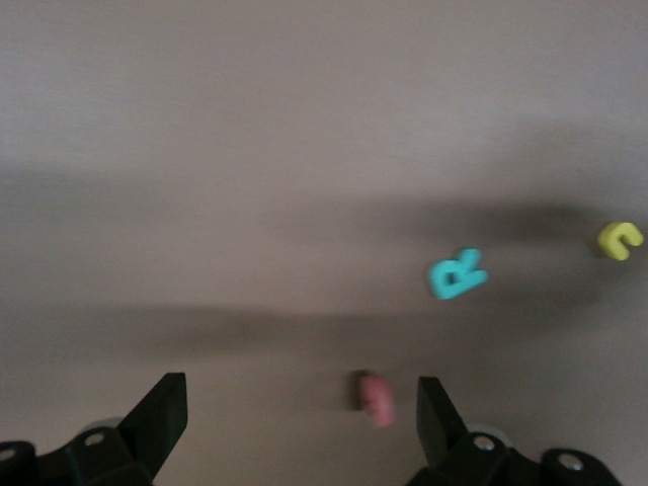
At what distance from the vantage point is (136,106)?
21.2 centimetres

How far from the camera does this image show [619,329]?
295mm

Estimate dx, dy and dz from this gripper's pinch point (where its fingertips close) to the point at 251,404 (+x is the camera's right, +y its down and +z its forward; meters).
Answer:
(-0.039, 0.041, 0.093)

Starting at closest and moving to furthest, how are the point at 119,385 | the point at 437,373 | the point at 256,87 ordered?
the point at 256,87 < the point at 119,385 < the point at 437,373

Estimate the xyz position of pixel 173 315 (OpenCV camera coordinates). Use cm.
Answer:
(-9.3, 4.1, 23.7)

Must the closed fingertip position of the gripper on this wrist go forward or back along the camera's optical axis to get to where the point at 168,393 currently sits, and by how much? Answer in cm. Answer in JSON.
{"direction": "back", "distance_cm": 3.1}

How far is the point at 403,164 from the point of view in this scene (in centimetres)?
24.3

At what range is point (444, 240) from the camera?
25.7 centimetres

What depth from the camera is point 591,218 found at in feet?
0.891

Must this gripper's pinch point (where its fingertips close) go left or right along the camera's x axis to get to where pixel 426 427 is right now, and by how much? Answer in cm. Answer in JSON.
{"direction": "right", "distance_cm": 4.5}

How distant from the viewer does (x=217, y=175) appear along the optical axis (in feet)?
0.741

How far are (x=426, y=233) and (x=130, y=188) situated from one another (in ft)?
0.591

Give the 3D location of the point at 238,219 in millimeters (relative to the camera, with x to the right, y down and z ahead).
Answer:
(-53, -17, 233)

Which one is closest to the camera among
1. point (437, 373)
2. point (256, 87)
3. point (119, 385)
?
point (256, 87)

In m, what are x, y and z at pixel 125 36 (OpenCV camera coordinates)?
(-0.106, -0.111, 0.205)

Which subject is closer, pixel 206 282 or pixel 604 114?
pixel 206 282

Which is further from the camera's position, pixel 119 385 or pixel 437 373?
pixel 437 373

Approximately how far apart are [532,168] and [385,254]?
0.371 ft

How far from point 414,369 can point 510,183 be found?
0.141 meters

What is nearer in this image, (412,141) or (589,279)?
(412,141)

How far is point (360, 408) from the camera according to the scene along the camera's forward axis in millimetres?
271

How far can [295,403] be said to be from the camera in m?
0.262

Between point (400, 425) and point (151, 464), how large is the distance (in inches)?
7.86

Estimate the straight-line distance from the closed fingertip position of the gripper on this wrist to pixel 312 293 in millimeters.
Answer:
91

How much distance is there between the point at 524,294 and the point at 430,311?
7.0cm

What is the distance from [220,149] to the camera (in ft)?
0.732

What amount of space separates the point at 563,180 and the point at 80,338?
32.3cm
